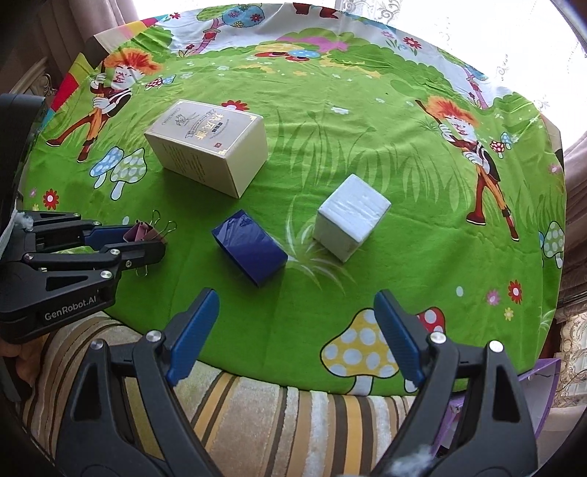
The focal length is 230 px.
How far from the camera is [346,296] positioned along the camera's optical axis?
0.159 meters

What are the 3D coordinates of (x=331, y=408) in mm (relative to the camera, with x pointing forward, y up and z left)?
(111, -117, -22)

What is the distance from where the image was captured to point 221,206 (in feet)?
0.595

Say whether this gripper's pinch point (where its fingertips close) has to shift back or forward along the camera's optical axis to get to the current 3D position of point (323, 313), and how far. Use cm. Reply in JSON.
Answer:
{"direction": "forward", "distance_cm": 2.4}

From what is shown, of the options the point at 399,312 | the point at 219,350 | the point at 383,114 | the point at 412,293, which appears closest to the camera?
the point at 399,312

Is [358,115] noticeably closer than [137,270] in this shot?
No

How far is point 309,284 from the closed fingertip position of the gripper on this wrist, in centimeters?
3.3

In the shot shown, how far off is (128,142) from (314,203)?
0.244 m

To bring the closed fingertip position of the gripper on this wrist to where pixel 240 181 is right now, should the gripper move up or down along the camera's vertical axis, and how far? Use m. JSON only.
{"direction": "up", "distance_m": 0.073}

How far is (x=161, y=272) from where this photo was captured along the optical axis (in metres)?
0.156

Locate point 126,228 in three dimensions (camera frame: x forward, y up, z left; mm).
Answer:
(142, 0, 136)

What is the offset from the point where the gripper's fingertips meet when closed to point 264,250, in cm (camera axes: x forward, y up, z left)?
(1.6, 2.2, 2.2)

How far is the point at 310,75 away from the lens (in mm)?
275

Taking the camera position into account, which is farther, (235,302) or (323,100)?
(323,100)

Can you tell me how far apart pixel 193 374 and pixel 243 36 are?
55.5 cm

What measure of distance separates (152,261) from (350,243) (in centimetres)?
14.3

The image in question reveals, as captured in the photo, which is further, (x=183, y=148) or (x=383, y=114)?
(x=383, y=114)

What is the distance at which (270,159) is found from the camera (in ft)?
0.668

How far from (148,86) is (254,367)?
0.431 meters

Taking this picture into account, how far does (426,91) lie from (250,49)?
327mm

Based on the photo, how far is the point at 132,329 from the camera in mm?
138

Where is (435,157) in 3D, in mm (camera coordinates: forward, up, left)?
(223, 84, -165)

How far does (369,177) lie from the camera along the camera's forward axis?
201 millimetres

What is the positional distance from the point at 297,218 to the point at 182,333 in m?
0.126

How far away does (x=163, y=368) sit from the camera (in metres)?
0.057

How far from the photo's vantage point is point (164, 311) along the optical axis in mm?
145

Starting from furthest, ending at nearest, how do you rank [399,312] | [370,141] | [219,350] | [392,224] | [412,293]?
[370,141], [392,224], [412,293], [219,350], [399,312]
